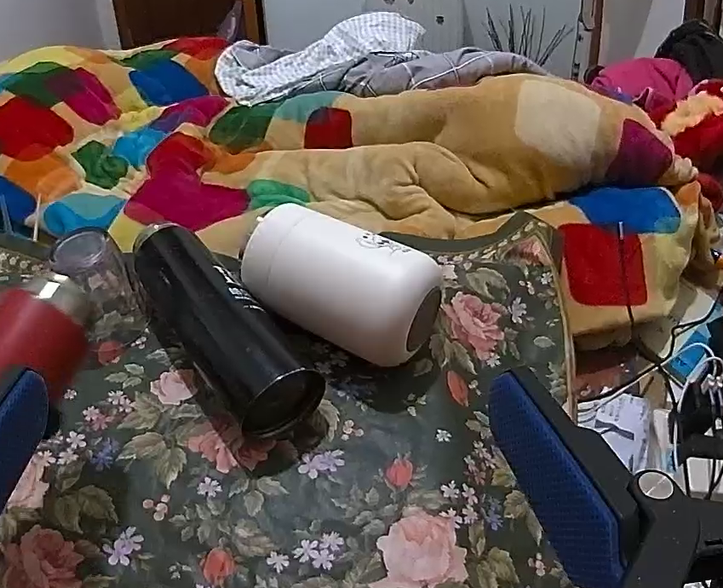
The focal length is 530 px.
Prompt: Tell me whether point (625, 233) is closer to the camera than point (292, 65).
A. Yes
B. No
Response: A.

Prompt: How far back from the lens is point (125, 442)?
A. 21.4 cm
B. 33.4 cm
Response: B.

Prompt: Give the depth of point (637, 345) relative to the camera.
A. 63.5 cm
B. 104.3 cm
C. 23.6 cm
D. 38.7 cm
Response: A.

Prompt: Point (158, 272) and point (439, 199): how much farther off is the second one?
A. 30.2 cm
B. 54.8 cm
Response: A.

